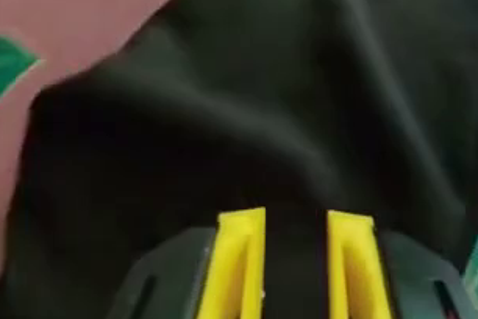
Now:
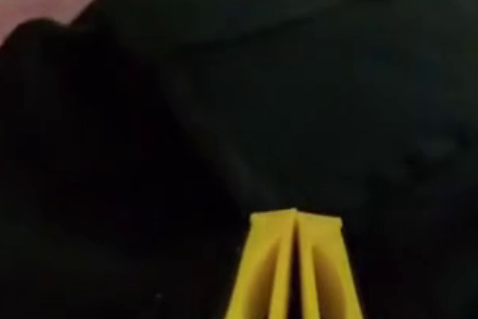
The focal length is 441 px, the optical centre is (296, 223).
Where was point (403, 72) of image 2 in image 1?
[362, 38]
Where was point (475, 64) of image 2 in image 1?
[410, 17]
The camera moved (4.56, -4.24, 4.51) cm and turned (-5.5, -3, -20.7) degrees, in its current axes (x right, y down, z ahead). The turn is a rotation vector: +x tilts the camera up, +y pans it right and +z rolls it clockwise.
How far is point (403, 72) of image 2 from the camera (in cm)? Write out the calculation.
In image 1: (362, 38)
Lens distortion: too large to triangulate
Depth by eye ≈ 20.1 cm
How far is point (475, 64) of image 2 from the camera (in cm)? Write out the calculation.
In image 1: (410, 17)
Lens distortion: too large to triangulate
Depth by eye ≈ 20.8 cm
